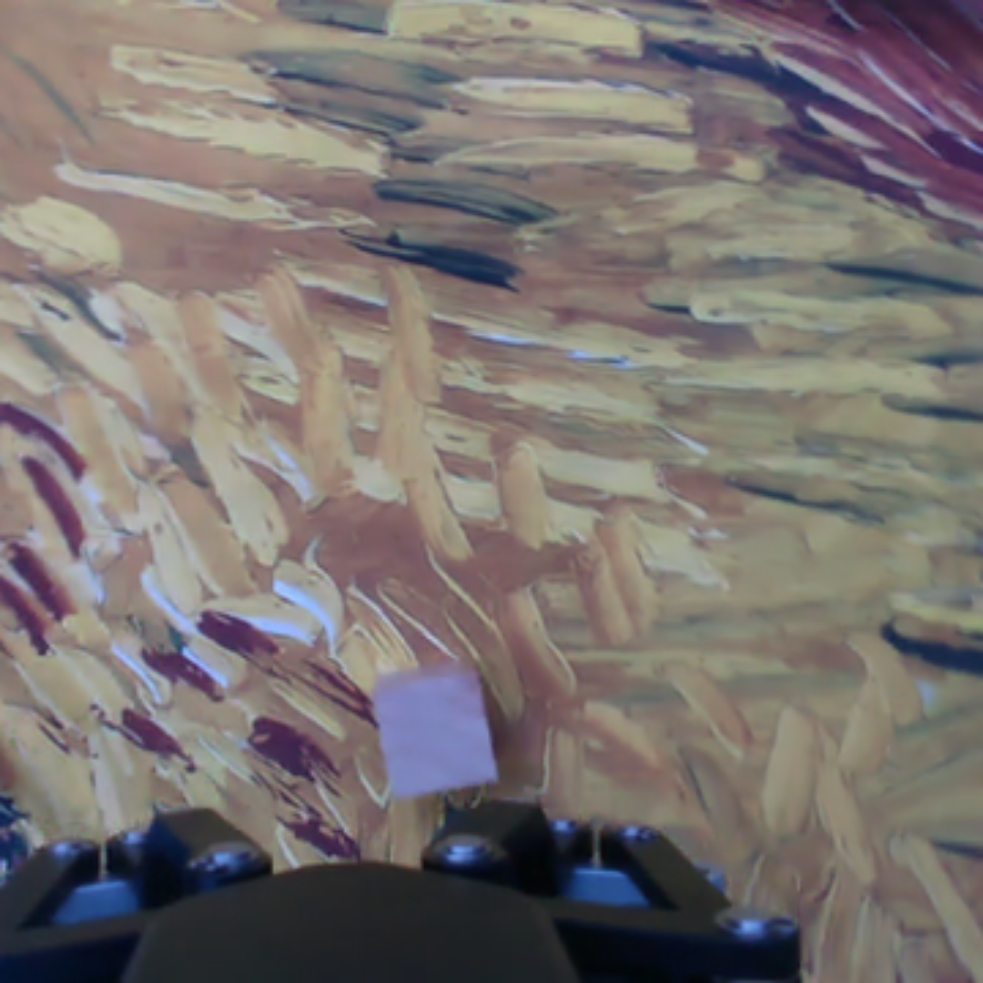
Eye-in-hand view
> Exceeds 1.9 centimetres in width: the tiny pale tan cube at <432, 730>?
Yep.
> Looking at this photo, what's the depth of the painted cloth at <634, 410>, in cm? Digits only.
37
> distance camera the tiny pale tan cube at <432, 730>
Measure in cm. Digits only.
34
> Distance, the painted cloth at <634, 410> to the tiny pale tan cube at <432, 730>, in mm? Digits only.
112
